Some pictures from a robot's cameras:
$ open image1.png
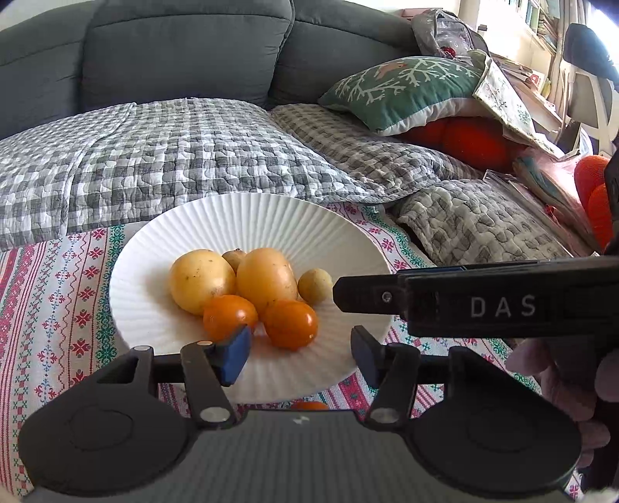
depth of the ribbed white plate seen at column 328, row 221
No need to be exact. 27 cm
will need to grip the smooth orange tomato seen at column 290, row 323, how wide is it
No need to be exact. 3 cm
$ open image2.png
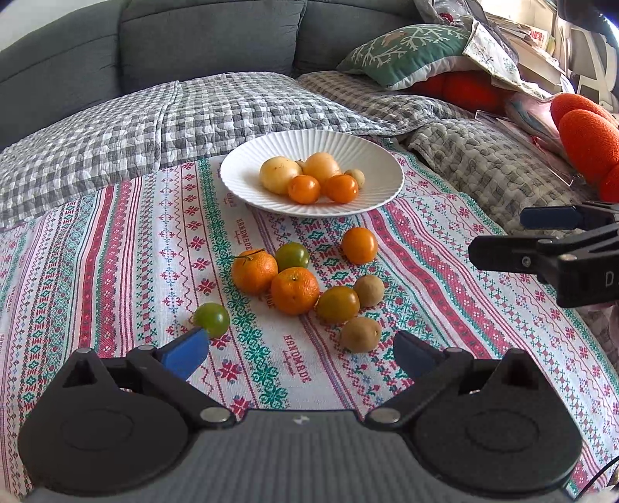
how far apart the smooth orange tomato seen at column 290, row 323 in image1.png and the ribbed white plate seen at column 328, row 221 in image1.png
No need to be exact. 13 cm
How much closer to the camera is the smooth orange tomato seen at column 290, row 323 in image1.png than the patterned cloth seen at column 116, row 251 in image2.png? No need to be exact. 10 cm
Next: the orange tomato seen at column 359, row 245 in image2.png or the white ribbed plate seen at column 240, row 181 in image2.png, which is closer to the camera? the orange tomato
